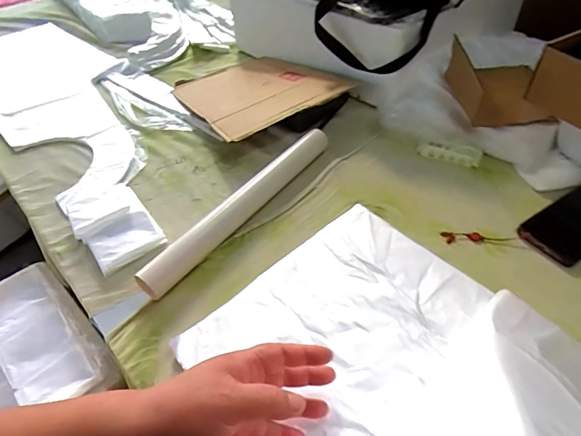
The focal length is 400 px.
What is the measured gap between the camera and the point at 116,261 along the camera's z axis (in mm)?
520

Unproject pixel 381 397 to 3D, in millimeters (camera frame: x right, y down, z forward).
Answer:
(88, 173, 387)

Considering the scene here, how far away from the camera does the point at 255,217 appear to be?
1.890 feet

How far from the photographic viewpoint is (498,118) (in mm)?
638

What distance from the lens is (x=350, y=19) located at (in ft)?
2.298

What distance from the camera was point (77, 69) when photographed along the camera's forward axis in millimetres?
977

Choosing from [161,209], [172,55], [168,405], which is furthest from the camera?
[172,55]

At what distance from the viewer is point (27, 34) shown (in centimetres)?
99.6

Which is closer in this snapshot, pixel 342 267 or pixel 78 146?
pixel 342 267

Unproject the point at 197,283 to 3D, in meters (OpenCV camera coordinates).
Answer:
(-0.118, 0.082, 0.505)

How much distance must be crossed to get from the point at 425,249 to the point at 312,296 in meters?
0.167

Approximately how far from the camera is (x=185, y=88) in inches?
35.03

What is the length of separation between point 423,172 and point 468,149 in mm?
90

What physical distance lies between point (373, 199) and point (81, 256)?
0.420 metres

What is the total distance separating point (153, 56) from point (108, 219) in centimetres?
58.9

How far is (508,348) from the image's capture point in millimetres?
364

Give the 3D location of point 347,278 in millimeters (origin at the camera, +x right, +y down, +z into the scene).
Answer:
(70, 75, 494)

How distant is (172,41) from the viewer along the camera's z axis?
103.0cm

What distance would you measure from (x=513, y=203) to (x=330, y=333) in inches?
13.28

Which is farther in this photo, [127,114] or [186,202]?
[127,114]

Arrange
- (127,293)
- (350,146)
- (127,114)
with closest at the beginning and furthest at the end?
(127,293)
(350,146)
(127,114)

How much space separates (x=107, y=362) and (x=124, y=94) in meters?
0.594

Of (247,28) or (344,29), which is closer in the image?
(344,29)
